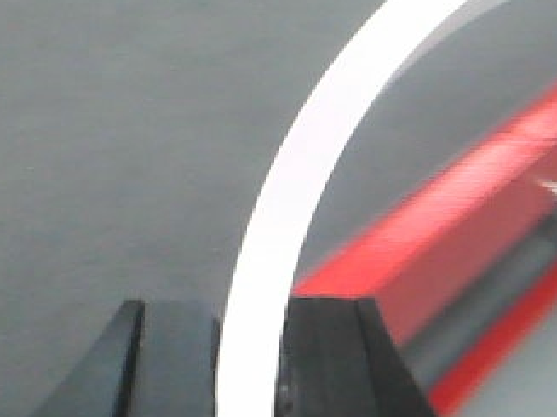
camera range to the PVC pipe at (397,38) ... 12.6 centimetres
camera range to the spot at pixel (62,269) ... 44.3 centimetres
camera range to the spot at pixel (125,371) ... 10.3 centimetres
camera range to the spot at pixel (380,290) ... 39.9 centimetres
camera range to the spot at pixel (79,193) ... 49.2 centimetres
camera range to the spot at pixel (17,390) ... 38.5 centimetres
